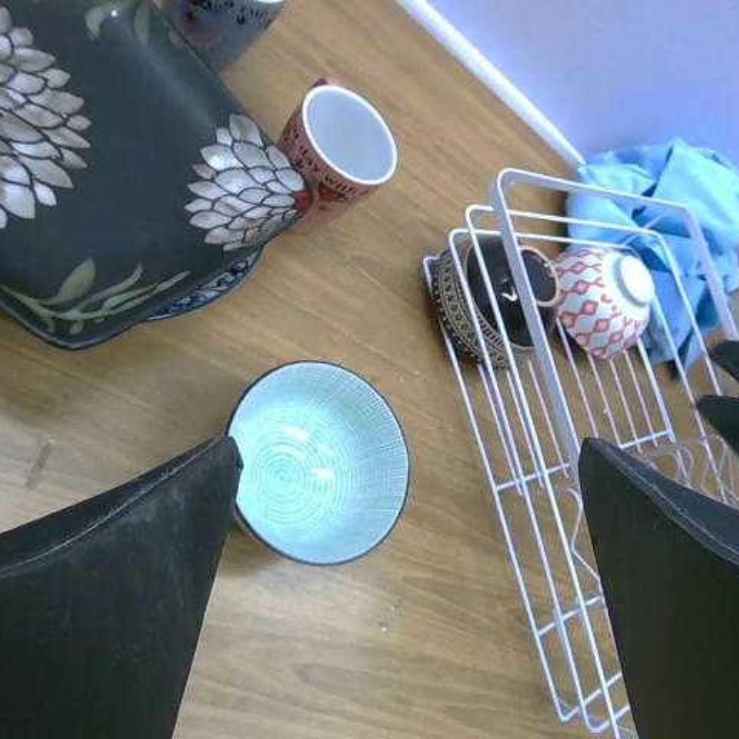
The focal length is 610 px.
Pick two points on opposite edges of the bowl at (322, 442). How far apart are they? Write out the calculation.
True size ≈ 11.1 cm
Edges: (311, 362), (329, 564)
Size in the image = √((329 − 311)² + (564 − 362)²) = 203 px
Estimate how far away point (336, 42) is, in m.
0.523
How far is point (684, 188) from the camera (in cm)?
65.0
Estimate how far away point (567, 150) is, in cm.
72.5
